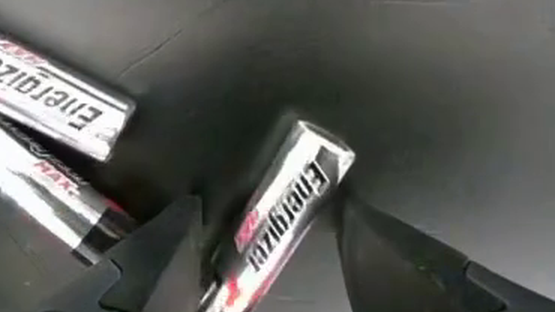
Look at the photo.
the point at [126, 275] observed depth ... 6.8 centimeters.
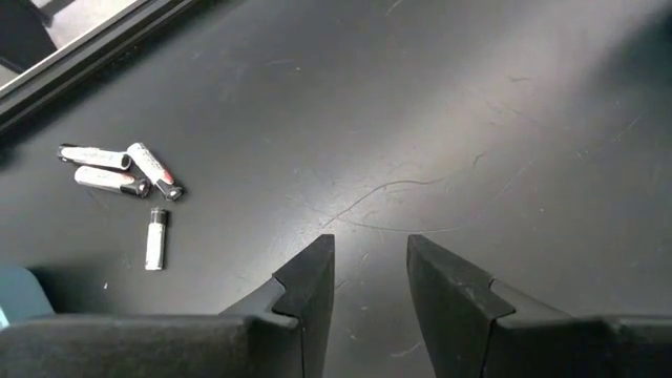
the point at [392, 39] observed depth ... 30.3 centimeters.
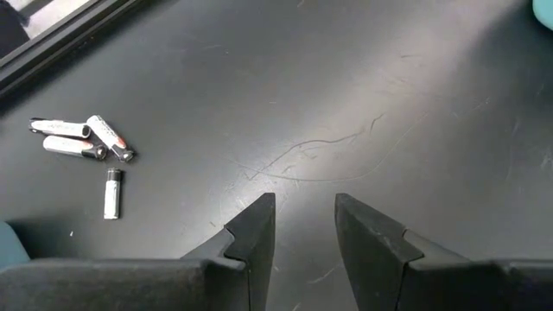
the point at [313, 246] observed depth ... 24.3 centimeters.
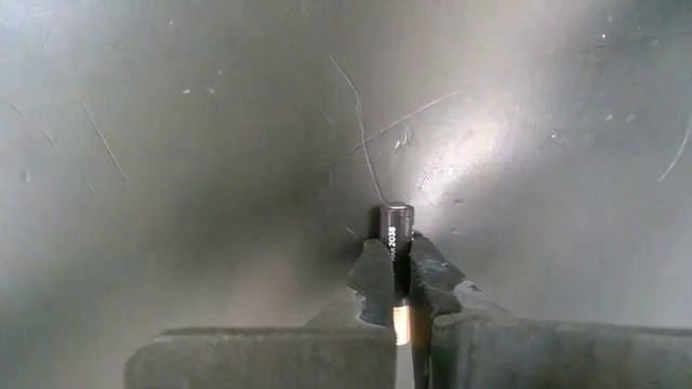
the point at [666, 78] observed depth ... 11.0 centimeters.
